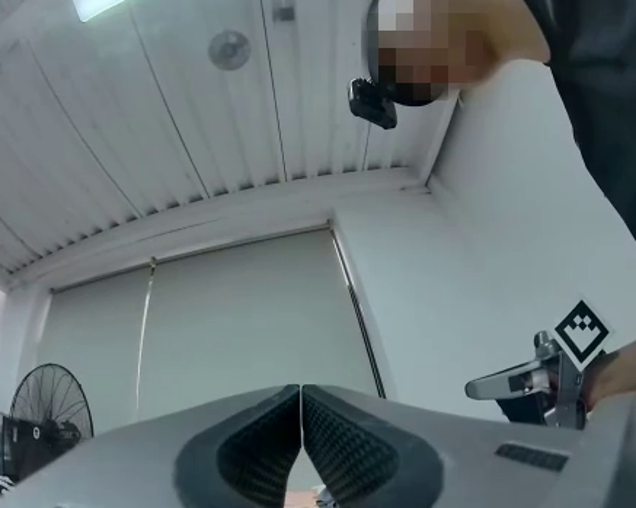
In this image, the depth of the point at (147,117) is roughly 1.10 metres.
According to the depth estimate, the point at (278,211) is 1.76 metres from the camera.
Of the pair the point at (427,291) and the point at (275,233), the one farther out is the point at (275,233).
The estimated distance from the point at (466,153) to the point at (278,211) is 1.58 metres.
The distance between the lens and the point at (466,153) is 1.54 metres.
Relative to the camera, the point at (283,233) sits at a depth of 1.86 metres.
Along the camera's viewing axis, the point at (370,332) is 1.37 metres out.
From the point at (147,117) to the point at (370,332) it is 2.04 metres.
